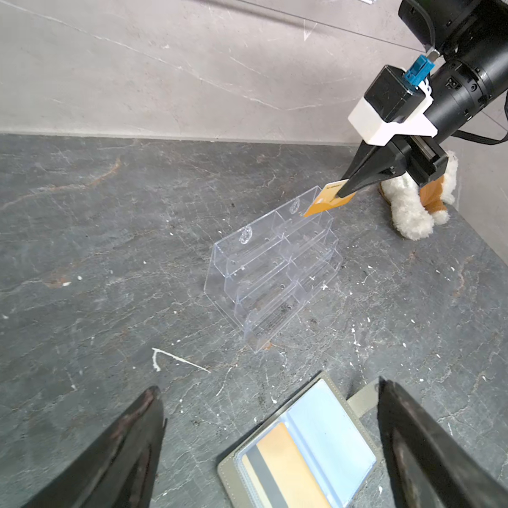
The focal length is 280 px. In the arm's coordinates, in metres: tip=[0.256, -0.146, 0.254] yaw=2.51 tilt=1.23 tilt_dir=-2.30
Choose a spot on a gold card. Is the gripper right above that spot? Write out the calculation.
Gold card: at (285, 462)
Spot straight below the gripper: (198, 481)
Gap right in the image ≈ 0.083 m
Gap up in the image ≈ 0.016 m
Image right, in the arm's axes = (cos(yaw), sin(yaw)) = (cos(2.51), sin(2.51)) = (-0.807, 0.590)
Image up, in the arm's axes = (-sin(yaw), cos(yaw)) = (-0.590, -0.807)
Move = gap right × image right + gap up × image up = 0.083 × (-0.807, 0.590) + 0.016 × (-0.590, -0.807) = (-0.076, 0.036) m
Goal = tip + move = (0.256, -0.146) + (-0.076, 0.036) = (0.180, -0.110) m
Distance to move = √((-0.076)² + 0.036²) = 0.084 m
Lined up (within 0.02 m)? 0.084 ≥ 0.02, so no
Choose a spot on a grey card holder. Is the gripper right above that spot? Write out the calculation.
Grey card holder: at (334, 427)
Spot straight below the gripper: (198, 481)
Gap right in the image ≈ 0.142 m
Gap up in the image ≈ 0.048 m
Image right, in the arm's axes = (cos(yaw), sin(yaw)) = (cos(2.51), sin(2.51)) = (-0.807, 0.590)
Image up, in the arm's axes = (-sin(yaw), cos(yaw)) = (-0.590, -0.807)
Move = gap right × image right + gap up × image up = 0.142 × (-0.807, 0.590) + 0.048 × (-0.590, -0.807) = (-0.143, 0.045) m
Goal = tip + move = (0.256, -0.146) + (-0.143, 0.045) = (0.113, -0.101) m
Distance to move = √((-0.143)² + 0.045²) = 0.150 m
Lined up (within 0.02 m)? 0.150 ≥ 0.02, so no
